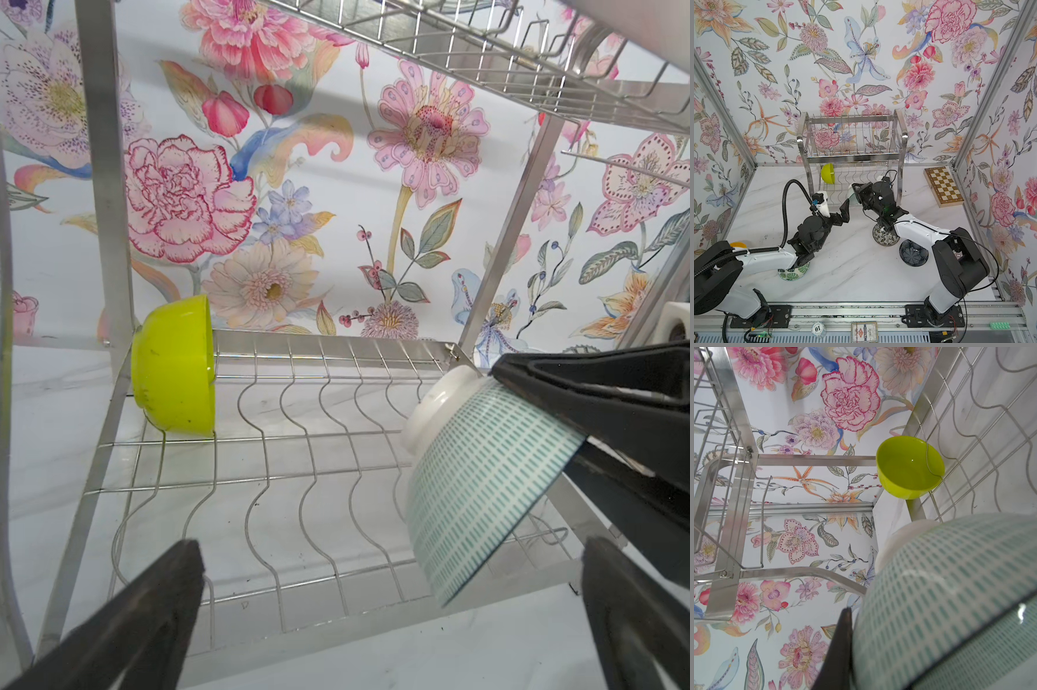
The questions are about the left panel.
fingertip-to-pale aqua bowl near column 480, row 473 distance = 5.1 centimeters
